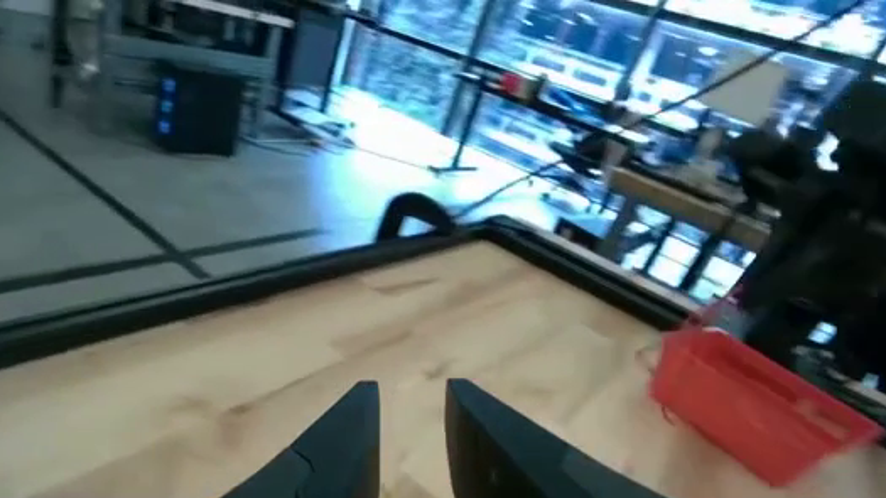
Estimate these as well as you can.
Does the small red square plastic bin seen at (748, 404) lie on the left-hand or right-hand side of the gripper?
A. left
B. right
B
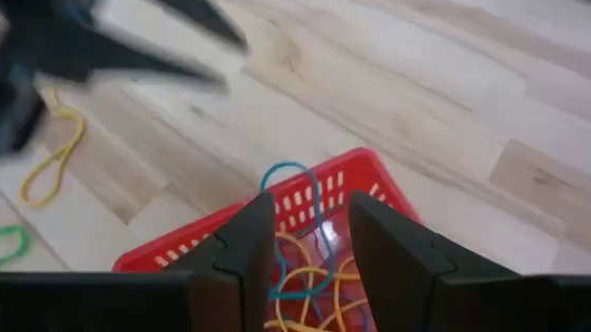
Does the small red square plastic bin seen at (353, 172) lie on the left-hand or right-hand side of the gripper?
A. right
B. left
A
